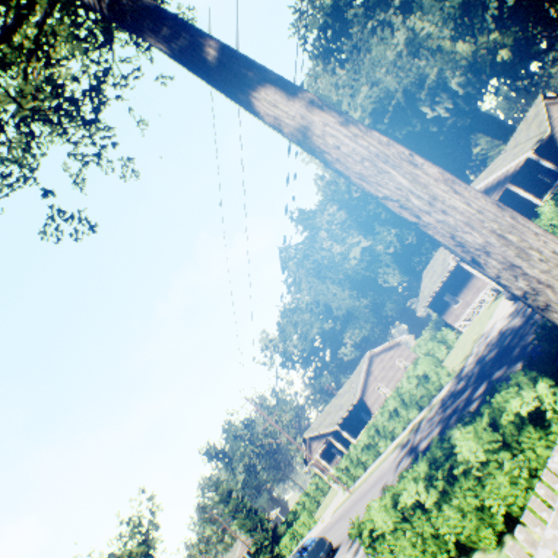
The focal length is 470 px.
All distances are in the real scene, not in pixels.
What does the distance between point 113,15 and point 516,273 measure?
19.9ft

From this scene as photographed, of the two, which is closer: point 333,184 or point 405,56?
point 405,56

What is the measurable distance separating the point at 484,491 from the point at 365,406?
1813 inches

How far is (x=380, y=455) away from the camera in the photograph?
40002 mm

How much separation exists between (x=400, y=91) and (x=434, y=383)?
3157 cm

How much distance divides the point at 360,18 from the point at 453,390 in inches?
1787

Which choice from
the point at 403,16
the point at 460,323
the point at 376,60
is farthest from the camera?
the point at 403,16

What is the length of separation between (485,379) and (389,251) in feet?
138

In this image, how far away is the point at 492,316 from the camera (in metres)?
33.3

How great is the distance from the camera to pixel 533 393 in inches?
256

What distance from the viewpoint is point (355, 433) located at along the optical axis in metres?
56.4

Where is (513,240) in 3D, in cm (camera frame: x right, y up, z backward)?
(195, 33, -387)

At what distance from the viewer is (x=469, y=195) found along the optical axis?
4.10 meters

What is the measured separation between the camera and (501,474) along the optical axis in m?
7.83

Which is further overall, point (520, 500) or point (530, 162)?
point (530, 162)

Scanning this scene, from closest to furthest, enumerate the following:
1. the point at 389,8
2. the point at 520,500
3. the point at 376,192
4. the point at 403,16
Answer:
the point at 376,192 < the point at 520,500 < the point at 403,16 < the point at 389,8

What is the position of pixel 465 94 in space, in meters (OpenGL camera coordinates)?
(19.35, 19.26, -47.31)

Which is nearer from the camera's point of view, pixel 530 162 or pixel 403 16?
pixel 530 162

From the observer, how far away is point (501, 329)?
2543 centimetres

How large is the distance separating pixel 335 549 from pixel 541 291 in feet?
91.7

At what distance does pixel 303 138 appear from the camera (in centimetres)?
474

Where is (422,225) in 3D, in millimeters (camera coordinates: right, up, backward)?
(1324, 501, -4254)

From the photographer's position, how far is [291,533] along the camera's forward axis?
57240 mm
